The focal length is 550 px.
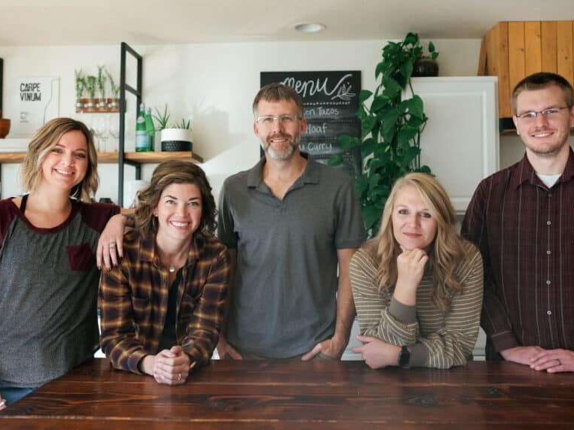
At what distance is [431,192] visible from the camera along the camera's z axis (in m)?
1.61

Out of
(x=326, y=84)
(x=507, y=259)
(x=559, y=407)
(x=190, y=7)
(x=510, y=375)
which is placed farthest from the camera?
(x=326, y=84)

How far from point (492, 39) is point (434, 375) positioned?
8.45 ft

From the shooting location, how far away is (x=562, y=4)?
9.73 feet

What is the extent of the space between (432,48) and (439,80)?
198 mm

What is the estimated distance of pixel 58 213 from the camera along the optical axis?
5.56ft

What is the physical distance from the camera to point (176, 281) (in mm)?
1650

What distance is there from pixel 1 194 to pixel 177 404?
310 centimetres

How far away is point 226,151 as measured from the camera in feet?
12.0

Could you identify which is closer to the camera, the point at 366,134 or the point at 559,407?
the point at 559,407

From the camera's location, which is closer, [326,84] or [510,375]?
[510,375]

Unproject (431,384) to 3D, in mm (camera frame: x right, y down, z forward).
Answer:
(351, 413, 1334)

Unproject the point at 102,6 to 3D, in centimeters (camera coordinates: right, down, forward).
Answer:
(-99, -112, 299)

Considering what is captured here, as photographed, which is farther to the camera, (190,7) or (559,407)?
(190,7)

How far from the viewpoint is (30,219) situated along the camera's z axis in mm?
1635

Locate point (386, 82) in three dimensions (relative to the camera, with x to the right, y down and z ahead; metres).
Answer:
(0.59, -0.79, 3.29)

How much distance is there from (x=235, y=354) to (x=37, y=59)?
112 inches

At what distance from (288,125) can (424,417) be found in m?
1.04

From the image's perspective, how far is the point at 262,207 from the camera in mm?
1876

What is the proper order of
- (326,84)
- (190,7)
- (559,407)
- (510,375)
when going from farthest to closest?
(326,84), (190,7), (510,375), (559,407)

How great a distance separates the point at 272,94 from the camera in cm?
183

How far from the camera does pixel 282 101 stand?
182cm

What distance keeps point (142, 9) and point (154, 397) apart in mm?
2389
